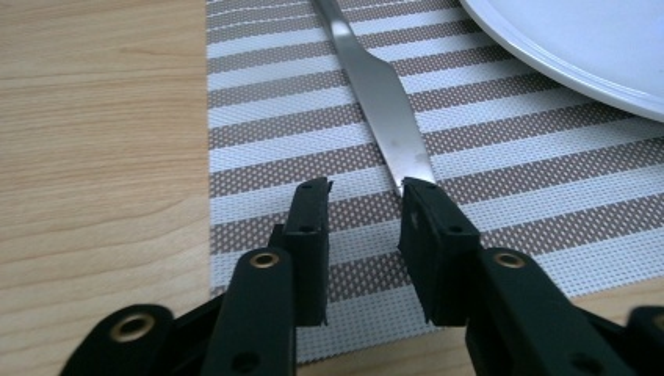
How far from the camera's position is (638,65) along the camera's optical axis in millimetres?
146

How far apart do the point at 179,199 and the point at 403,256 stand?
8.2cm

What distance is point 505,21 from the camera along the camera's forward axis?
0.474 feet

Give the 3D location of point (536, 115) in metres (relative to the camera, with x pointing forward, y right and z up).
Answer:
(0.140, 0.084, 0.030)

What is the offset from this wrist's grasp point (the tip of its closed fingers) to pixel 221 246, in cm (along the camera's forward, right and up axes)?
(0.0, -4.7, -1.2)

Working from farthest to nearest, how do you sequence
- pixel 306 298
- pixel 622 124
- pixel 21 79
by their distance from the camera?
pixel 21 79 → pixel 622 124 → pixel 306 298

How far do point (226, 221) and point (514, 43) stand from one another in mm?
133

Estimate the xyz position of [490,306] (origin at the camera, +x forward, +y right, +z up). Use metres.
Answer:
(0.061, 0.029, -0.021)

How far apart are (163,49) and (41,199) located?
8.9cm

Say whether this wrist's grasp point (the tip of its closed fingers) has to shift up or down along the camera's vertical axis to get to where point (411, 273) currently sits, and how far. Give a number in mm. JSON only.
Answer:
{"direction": "down", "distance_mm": 18}

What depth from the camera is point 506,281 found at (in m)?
0.06

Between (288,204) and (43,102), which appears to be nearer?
(288,204)

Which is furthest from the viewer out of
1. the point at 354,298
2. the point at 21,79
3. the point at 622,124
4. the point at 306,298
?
the point at 21,79

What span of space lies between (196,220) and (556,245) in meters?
0.12

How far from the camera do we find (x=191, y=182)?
128 mm

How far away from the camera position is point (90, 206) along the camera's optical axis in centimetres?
12.4

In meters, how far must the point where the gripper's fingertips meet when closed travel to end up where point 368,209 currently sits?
0.007

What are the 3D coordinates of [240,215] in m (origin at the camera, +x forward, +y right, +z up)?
(0.120, -0.033, -0.009)

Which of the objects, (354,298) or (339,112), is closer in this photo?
(354,298)

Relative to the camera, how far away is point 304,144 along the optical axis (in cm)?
13.5

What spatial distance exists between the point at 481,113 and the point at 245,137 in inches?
3.87

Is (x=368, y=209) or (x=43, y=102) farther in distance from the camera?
(x=43, y=102)

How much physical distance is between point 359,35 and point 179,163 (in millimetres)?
107

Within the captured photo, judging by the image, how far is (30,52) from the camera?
6.72 inches

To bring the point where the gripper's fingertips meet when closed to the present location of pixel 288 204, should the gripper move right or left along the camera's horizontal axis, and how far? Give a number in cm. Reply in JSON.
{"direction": "left", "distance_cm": 2.5}

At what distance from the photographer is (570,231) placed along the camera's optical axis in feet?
0.37

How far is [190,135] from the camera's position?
0.14 metres
